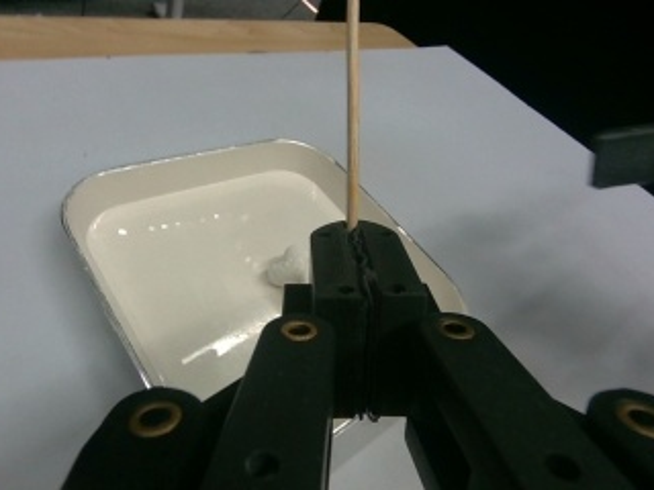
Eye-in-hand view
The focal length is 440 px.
Range to the surface at [250, 72]?
About 0.335 m from the camera.

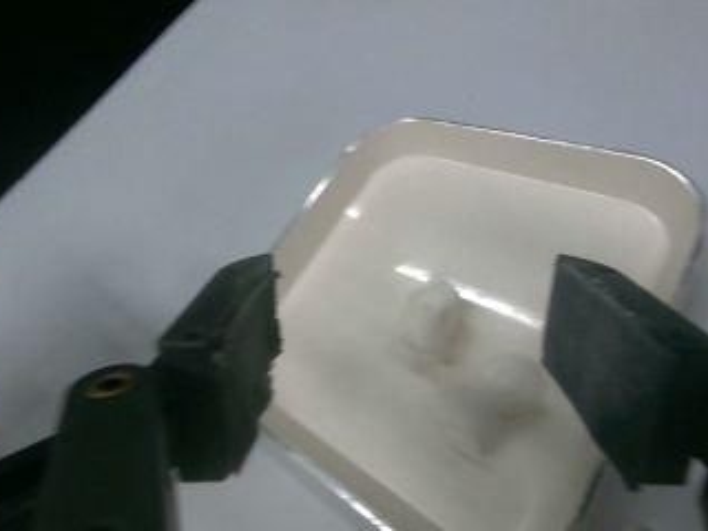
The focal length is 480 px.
Range to the white tray at [514, 136]?
About 0.194 m from the camera.

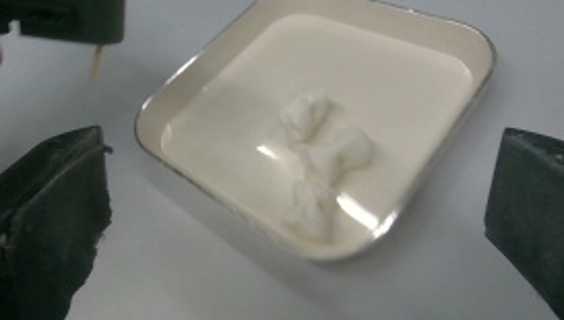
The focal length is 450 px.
Range to the surface at [135, 314]?
About 0.197 m from the camera.

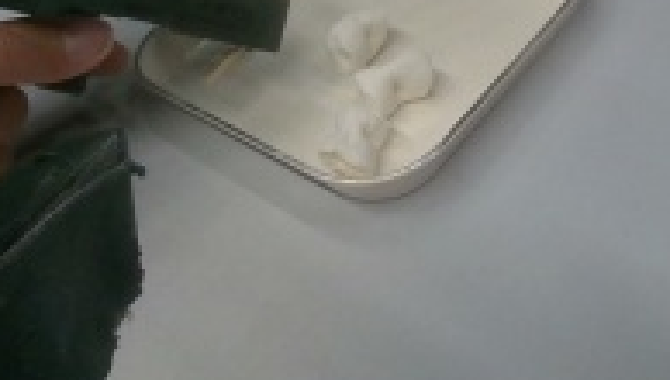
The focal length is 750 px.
Range to the tray at [481, 1]?
About 0.306 m from the camera.

